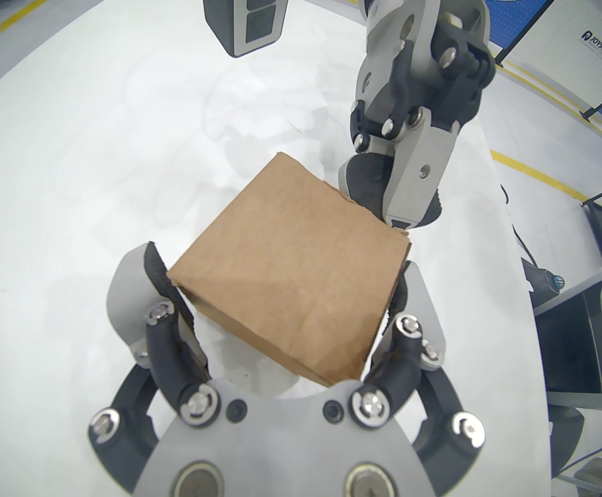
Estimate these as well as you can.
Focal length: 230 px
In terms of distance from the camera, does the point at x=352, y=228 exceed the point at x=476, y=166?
no
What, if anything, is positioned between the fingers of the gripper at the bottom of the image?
A plain brown cardboard box is positioned between the gripper's fingers.
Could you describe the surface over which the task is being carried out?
The task is being carried out over a smooth white tabletop.
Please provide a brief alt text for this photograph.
Robotic grippers around a cardboard box
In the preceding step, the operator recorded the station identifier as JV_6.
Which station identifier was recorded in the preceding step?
JV_6
